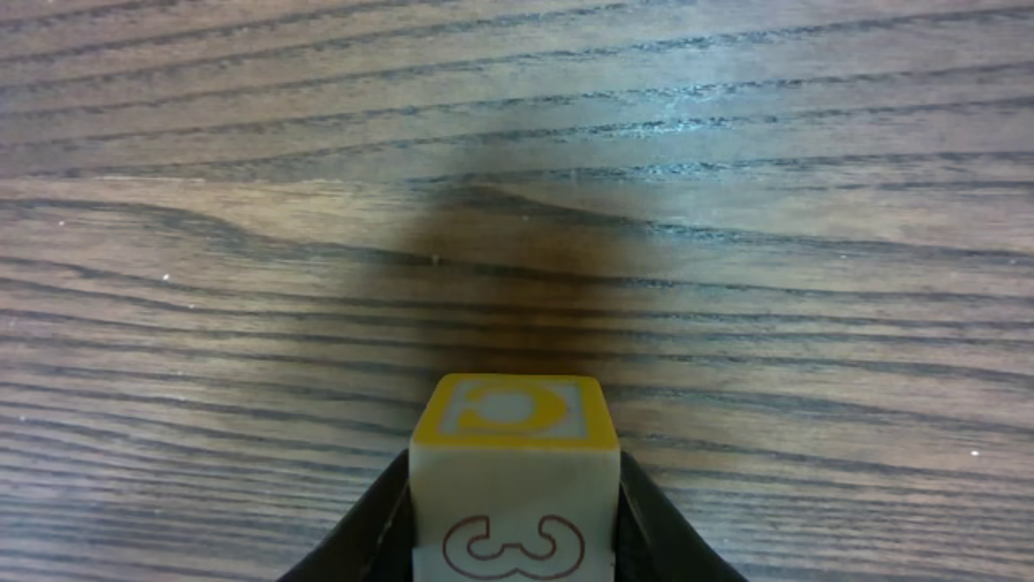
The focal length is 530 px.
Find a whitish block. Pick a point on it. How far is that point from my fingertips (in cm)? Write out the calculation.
Where the fingertips would meet: pixel (511, 481), depth ≈ 9.5 cm
Whitish block: pixel (514, 458), depth ≈ 7.3 cm
Ahead = object depth - fingertip depth = 7.3 - 9.5 = -2.2 cm
Right of the fingertips ≈ 0.1 cm
Down from the fingertips ≈ -1.1 cm
Total distance = √(ahead² + right² + down²) = √((-2.2)² + 0.1² + (-1.1)²) = 2.5 cm
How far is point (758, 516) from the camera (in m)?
0.102
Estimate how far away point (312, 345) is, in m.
0.108
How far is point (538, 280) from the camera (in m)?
0.102
